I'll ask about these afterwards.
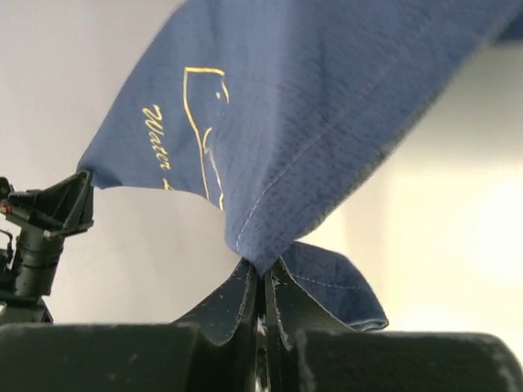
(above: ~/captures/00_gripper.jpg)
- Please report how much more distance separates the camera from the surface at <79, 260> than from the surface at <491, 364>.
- 806 mm.
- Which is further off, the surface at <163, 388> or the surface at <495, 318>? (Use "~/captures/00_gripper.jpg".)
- The surface at <495, 318>.
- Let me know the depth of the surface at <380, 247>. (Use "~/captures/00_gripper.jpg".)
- 430 mm.
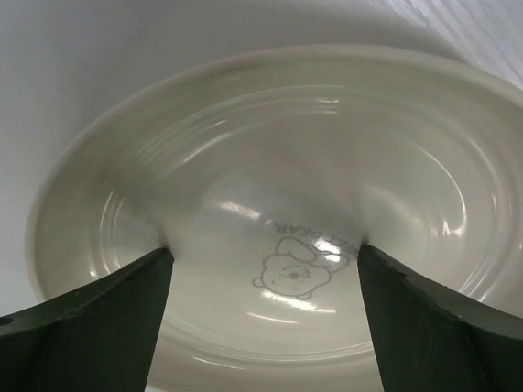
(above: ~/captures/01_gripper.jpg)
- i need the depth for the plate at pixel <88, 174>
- 124 mm.
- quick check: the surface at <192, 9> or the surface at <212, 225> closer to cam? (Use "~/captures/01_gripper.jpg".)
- The surface at <192, 9>.
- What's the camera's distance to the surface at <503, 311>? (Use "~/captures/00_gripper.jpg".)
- 289 mm.
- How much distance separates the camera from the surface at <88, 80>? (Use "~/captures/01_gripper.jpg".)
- 107 mm.
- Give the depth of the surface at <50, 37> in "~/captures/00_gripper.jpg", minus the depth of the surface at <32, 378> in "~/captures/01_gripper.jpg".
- 660 mm.
